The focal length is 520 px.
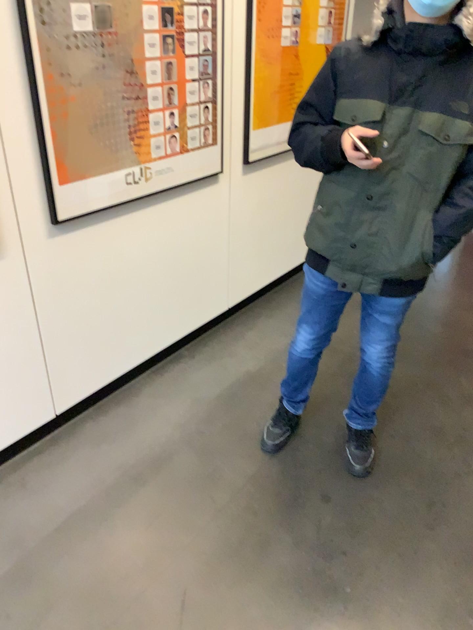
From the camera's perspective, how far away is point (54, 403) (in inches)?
80.4

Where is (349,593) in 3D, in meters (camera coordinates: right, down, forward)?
(0.34, 0.84, 1.54)

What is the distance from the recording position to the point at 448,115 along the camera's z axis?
1.36 m

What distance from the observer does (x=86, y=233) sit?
6.30 feet

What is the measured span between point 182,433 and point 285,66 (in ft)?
6.03

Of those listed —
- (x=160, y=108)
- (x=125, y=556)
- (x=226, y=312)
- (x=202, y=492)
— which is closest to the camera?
(x=125, y=556)

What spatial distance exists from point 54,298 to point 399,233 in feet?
3.96

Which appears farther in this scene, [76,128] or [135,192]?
[135,192]

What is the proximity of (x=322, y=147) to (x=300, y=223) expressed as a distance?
177 centimetres

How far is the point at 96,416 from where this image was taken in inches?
86.4

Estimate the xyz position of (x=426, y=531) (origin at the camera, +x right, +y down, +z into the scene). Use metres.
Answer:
(0.63, 0.74, 1.74)

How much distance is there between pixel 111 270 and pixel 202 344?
30.1 inches

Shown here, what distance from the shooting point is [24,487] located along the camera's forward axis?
1873mm

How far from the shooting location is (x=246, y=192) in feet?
8.77

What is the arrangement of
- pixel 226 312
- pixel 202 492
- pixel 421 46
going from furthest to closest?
pixel 226 312
pixel 202 492
pixel 421 46

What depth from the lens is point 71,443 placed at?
2061 millimetres

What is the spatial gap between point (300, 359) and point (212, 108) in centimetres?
116

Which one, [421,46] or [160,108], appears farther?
[160,108]

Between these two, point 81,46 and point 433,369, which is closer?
point 81,46

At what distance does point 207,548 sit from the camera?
5.45 feet

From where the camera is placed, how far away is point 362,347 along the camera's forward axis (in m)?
1.82

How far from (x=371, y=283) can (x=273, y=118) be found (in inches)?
56.0

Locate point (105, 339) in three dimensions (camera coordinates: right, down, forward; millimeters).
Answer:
(-539, 131, 2174)
